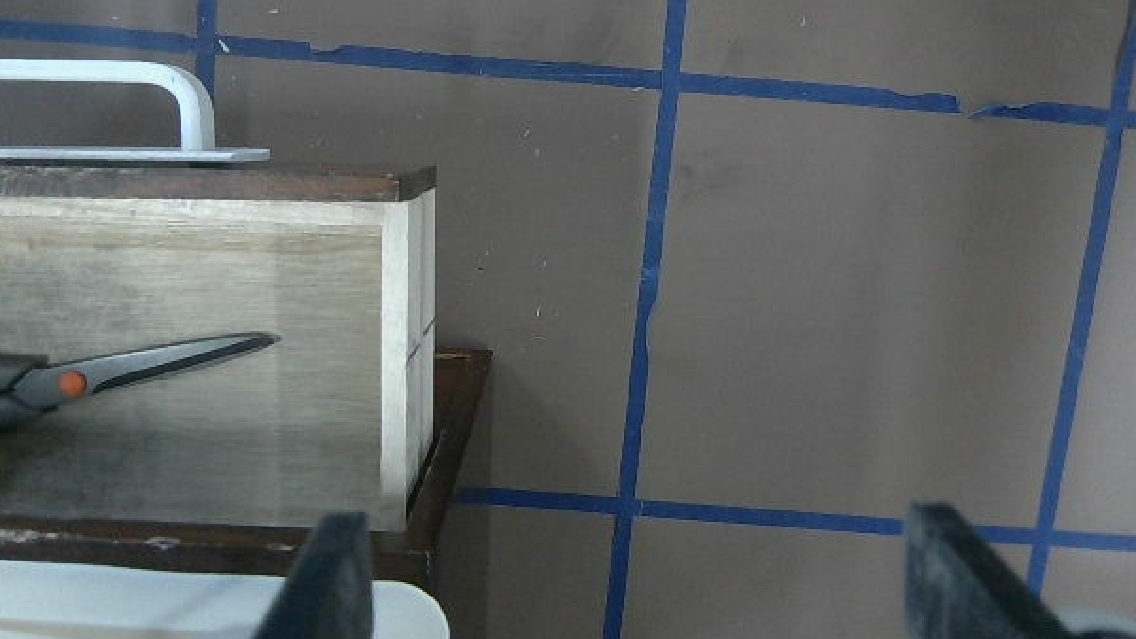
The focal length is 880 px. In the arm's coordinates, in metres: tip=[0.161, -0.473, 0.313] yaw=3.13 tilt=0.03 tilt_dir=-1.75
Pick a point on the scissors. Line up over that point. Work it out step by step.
Scissors: at (4, 390)
Going straight down, the gripper lands at: (590, 273)
Offset right in the image ≈ -0.230 m
Offset up in the image ≈ -0.020 m
Image right, in the arm's axes = (cos(yaw), sin(yaw)) = (cos(3.13), sin(3.13)) = (-1.000, 0.012)
Image up, in the arm's axes = (-sin(yaw), cos(yaw)) = (-0.012, -1.000)
Move = offset right × image right + offset up × image up = -0.230 × (-1.000, 0.012) + (-0.020) × (-0.012, -1.000) = (0.230, 0.017) m
New position = tip + move = (0.161, -0.473) + (0.230, 0.017) = (0.391, -0.456) m
Length of the move = √(0.230² + 0.017²) = 0.231 m
Lined up already (within 0.02 m)? 0.231 ≥ 0.02, so no
